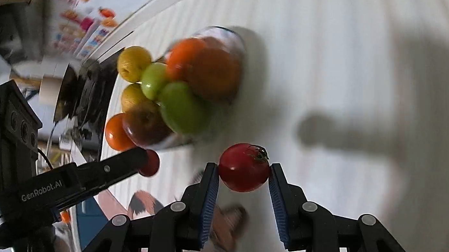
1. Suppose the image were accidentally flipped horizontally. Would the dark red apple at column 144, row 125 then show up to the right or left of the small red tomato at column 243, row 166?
right
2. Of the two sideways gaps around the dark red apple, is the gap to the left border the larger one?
no
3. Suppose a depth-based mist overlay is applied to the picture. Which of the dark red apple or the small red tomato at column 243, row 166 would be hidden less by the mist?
the small red tomato
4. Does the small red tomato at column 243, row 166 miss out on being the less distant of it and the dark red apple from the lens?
no
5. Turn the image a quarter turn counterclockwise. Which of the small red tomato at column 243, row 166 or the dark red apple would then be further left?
the dark red apple
